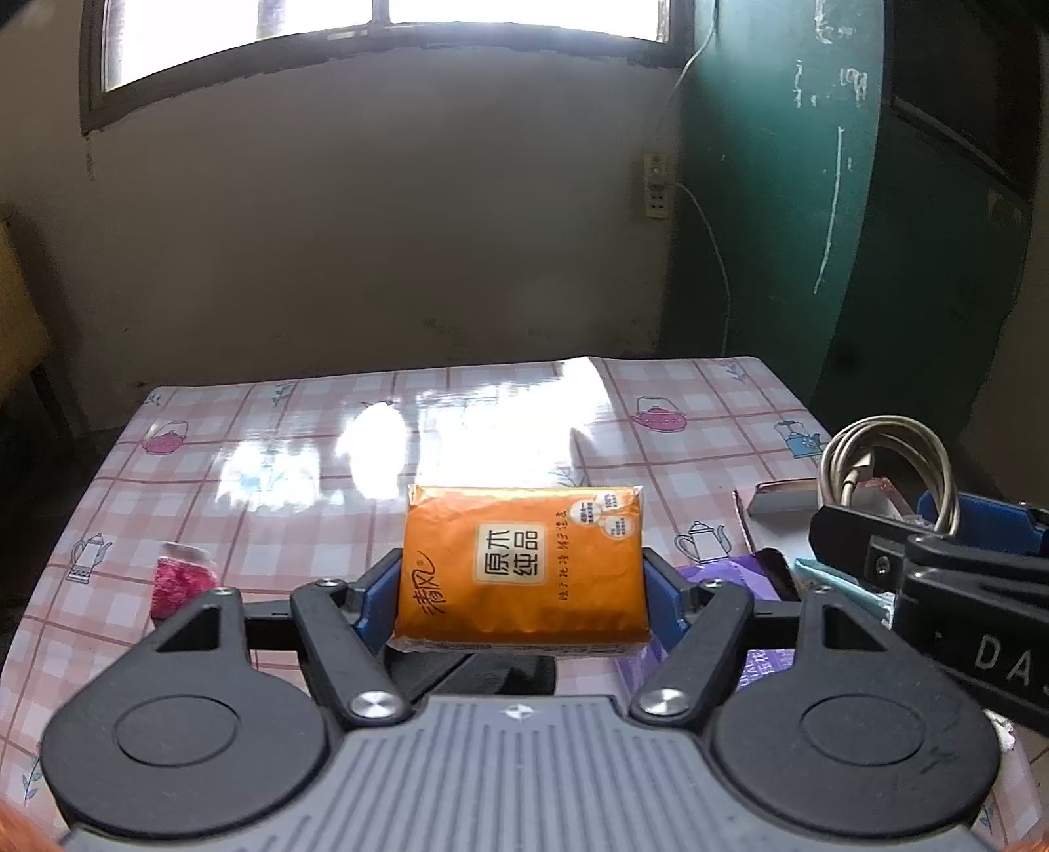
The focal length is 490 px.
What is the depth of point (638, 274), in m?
1.18
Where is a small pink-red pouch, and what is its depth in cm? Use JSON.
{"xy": [181, 580], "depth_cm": 26.7}
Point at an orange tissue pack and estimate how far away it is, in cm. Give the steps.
Position in the image: (525, 567)
Endpoints: (401, 569), (642, 570)
Apparent size = sqrt((642 - 401)^2 + (570 - 569)^2) = 241 px
Real size ≈ 6.5 cm
Distance from the camera = focal length * real size / apparent size = 490 * 6.5 / 241 = 13.2 cm
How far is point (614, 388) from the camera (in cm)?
56.8
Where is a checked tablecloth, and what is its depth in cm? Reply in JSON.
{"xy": [296, 446], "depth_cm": 47.3}
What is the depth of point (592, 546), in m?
0.13
